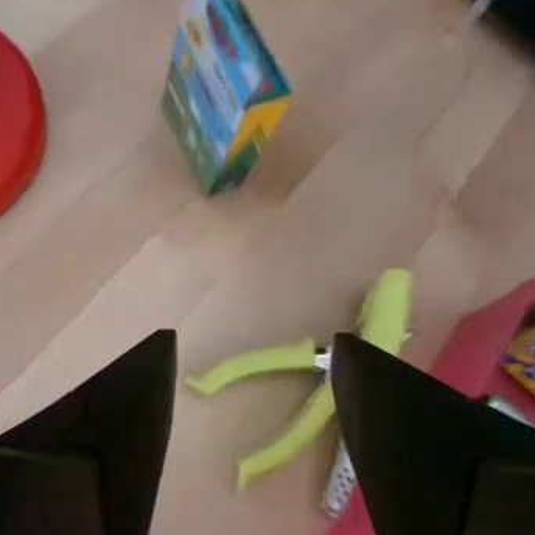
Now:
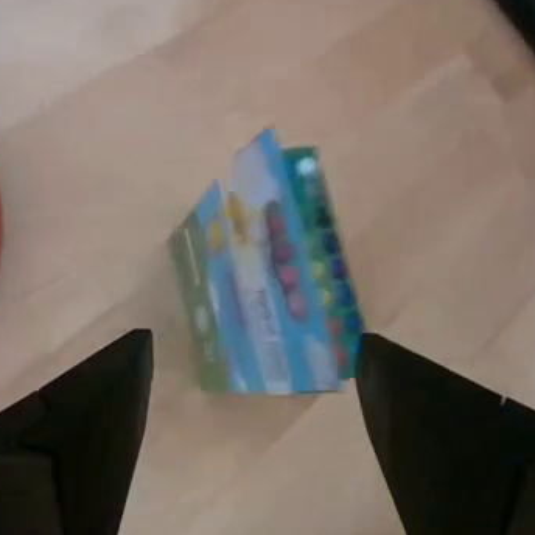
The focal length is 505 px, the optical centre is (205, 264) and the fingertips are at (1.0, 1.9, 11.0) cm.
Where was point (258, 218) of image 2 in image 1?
[204, 19]
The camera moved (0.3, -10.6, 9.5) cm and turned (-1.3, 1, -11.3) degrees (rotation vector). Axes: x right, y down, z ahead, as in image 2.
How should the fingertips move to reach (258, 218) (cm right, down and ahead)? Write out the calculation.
Match in image 1: (204, 19)
Lens distortion: small
Without the rotation = (204, 19) rotated by (1.3, -1, 11.3) degrees = (245, 9)
Disparity in y = 9 − 218 = -209 px
Pixels from centre = 9 − 264 = -255 px
Depth = (focal length × move down − pixels from centre × move ahead) ÷ disparity = (505 × (-10.6) − (-255) × 9.5) ÷ (-209) = (-5353 − (-2422.5)) ÷ (-209) = -2930.5 ÷ (-209) = 14.0 cm
Right of the camera = (x − centre x) × depth ÷ focal length = (258 − 205) × 14.0 ÷ 505 = 1.5 cm
Down from the camera = (y − centre y) × depth ÷ focal length = (218 − 264) × 14.0 ÷ 505 = -1.3 cm
From the fingertips = (right, down, depth) − fingertips = (1.5, -1.3, 14.0) − (1.0, 1.9, 11.0) = (0.5, -3.2, 3.0) cm
Is that point where the fingertips would close? no
